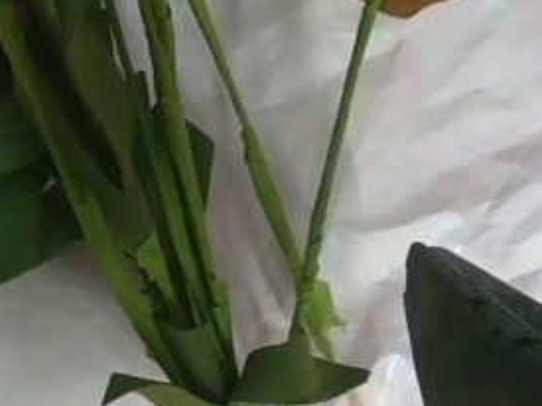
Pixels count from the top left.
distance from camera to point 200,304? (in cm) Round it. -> roughly 15 centimetres
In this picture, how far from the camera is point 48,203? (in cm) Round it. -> roughly 13 centimetres
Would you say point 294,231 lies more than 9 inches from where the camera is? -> no
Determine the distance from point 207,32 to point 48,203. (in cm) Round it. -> roughly 4 centimetres
